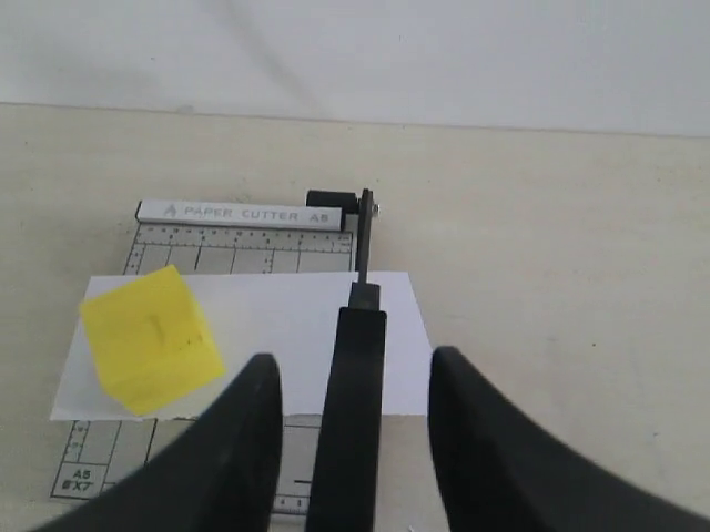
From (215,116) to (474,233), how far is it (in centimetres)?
28.6

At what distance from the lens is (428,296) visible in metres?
0.44

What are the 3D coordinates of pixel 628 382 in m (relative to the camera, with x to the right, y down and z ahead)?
(0.198, 0.101, 0.396)

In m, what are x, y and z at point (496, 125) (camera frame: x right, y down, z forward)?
(0.140, -0.114, 0.536)

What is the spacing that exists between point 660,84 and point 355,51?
264 millimetres

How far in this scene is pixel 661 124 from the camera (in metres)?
0.52

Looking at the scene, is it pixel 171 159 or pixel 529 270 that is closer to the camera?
pixel 529 270

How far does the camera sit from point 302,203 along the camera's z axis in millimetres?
493

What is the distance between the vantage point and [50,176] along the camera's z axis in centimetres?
52.1

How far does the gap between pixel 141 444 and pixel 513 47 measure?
1.336ft

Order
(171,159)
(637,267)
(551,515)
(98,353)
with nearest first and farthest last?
(551,515), (98,353), (637,267), (171,159)

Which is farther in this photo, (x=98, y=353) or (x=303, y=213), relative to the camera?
(x=303, y=213)

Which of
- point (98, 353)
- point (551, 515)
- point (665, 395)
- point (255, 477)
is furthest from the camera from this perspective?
point (665, 395)

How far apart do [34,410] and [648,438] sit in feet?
1.42

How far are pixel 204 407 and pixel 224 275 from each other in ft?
0.33

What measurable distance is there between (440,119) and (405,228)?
5.17 inches

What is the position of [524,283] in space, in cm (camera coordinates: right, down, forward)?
(13.8, 3.3, 44.2)

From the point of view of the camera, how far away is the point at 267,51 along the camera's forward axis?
19.01 inches

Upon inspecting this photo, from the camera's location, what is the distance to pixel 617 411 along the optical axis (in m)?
0.39

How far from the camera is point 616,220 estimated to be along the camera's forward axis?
0.47 metres

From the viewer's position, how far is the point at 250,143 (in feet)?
1.76

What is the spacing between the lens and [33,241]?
1.577ft

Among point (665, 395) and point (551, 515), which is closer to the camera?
point (551, 515)
